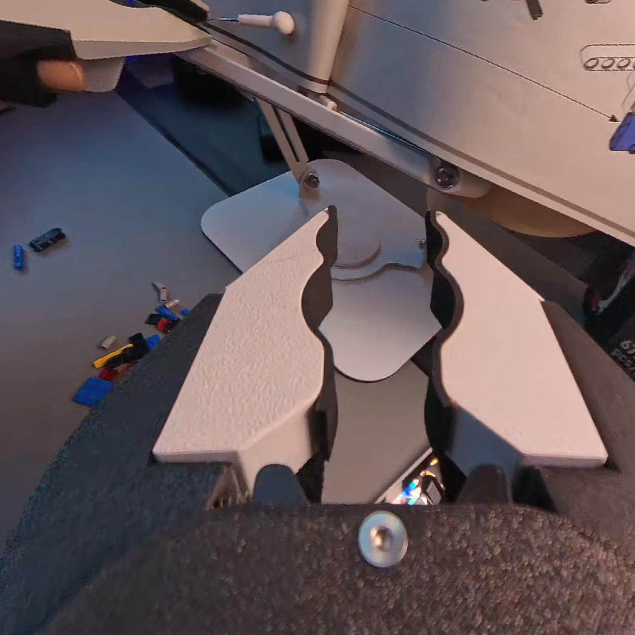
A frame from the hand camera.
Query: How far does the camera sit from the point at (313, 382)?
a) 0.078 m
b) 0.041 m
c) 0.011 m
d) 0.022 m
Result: a
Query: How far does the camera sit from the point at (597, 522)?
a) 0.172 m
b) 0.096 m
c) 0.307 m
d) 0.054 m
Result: d
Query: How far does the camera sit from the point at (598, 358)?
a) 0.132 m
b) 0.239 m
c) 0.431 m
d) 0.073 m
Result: d
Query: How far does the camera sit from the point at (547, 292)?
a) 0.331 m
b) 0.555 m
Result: a
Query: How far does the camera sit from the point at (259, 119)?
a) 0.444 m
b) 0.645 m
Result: a
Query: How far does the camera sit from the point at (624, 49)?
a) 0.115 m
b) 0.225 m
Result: a
